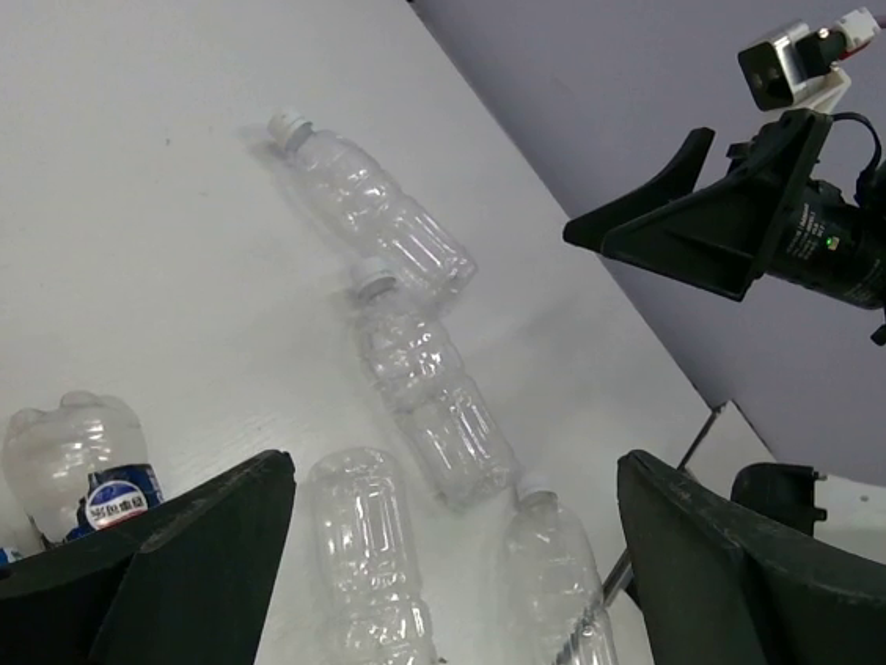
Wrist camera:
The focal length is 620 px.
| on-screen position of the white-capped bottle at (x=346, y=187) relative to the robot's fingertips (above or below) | Above. |
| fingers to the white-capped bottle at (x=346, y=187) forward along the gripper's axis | 374 mm. |
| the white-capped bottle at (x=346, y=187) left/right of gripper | Left. |
